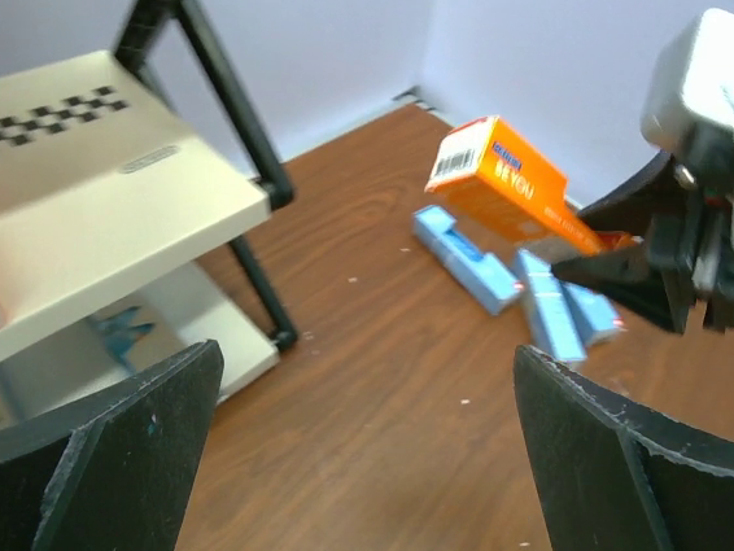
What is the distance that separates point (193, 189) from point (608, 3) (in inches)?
22.95

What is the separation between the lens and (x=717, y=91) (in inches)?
6.03

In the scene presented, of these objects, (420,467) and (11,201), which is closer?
(11,201)

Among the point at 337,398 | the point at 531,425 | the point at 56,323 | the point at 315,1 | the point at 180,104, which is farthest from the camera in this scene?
the point at 315,1

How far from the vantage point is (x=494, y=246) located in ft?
2.186

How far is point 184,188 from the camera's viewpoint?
0.355 metres

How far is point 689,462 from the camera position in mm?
64

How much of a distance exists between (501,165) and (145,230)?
22.4 centimetres

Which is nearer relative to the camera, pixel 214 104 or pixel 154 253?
pixel 154 253

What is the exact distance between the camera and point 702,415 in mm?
535

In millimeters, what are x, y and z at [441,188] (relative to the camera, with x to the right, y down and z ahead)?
(39, -45, 262)

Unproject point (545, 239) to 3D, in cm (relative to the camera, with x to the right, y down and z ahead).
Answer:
(10.2, -2.1, 28.3)

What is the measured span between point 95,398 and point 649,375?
0.602 metres

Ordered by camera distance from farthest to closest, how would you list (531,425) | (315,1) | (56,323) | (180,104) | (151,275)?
(315,1), (180,104), (151,275), (56,323), (531,425)

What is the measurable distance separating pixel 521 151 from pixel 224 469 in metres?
0.377

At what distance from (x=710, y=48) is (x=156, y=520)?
0.675ft

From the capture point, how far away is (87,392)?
46.9 centimetres

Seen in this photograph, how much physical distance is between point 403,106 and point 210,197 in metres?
0.582

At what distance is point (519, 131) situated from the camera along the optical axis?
819 millimetres

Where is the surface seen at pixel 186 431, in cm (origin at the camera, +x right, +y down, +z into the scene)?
(-4.4, 3.8, 12.5)

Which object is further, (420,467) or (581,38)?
(581,38)

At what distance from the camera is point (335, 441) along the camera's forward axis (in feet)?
1.594

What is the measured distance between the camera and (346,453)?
480mm
